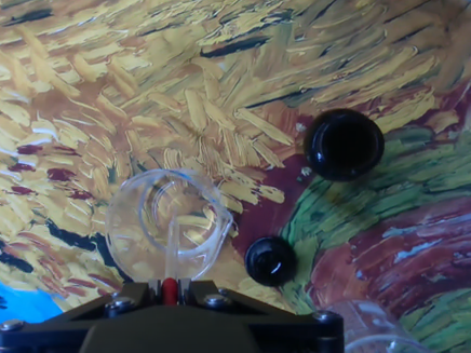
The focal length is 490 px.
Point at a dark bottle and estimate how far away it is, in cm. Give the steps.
Pixel: (345, 145)
Endpoints: (315, 118), (368, 171)
Size in pixels = √((368 − 315)² + (171 − 118)²) = 75 px
Physical size ≈ 5.5 cm
Depth = focal length × physical size / size in pixels = 490 × 5.5 / 75 = 35.9 cm
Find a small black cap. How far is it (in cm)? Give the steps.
Pixel: (270, 260)
Endpoints: (245, 261), (297, 261)
Size in pixels = 297 − 245 = 52 px
Physical size ≈ 4.5 cm
Depth = focal length × physical size / size in pixels = 490 × 4.5 / 52 = 42.4 cm
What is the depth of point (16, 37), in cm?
47.2
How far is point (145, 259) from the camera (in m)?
0.454
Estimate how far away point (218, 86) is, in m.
0.447
